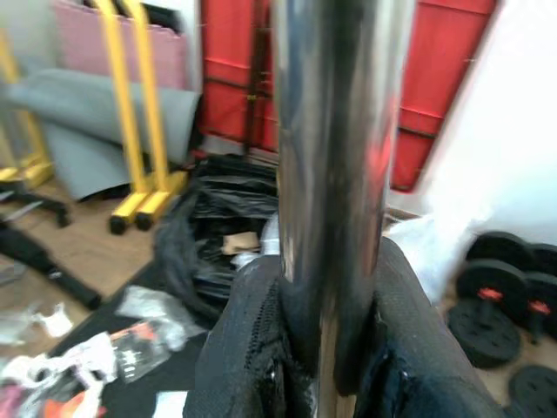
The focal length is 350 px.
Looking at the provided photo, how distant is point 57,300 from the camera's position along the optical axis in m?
1.01

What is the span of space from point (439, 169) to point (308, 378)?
1293 millimetres

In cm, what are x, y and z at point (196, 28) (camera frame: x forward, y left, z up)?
(125.0, 28.5, 61.8)

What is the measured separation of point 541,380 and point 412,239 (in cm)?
47.8

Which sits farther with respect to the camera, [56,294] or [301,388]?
[56,294]

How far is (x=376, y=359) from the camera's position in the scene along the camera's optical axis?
0.209 feet

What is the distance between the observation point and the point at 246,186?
102.3 cm

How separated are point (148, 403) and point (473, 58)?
3.958ft

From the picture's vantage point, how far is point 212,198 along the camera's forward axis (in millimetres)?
998

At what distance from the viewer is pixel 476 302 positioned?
1.05 meters

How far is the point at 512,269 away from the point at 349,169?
3.789ft

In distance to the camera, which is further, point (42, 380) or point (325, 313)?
point (42, 380)

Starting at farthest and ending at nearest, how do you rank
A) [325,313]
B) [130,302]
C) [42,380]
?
[130,302] → [42,380] → [325,313]

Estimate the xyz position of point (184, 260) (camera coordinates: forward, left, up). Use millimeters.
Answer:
(881, 231, -141)

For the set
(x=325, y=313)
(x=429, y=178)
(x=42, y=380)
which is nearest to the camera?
(x=325, y=313)

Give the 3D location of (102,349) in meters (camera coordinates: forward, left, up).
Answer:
(0.885, 0.437, -0.365)

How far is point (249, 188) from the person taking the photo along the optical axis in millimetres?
1023

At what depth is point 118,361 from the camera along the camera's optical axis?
0.88 metres

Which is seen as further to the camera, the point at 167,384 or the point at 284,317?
the point at 167,384

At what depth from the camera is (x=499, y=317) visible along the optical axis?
102.0 centimetres

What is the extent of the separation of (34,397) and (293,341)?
1.01m

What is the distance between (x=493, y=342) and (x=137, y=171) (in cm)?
122.1

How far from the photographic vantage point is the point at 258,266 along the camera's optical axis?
0.252 ft
